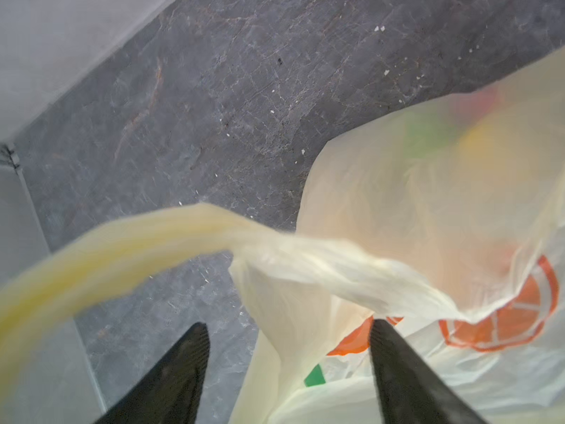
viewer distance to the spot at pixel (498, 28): 255 millimetres
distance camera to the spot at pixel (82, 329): 437 millimetres
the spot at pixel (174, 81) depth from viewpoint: 366 millimetres
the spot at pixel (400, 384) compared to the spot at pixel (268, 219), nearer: The spot at pixel (400, 384)
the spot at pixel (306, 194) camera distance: 321 millimetres
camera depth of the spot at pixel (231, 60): 341 millimetres
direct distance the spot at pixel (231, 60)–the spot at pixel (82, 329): 494 millimetres
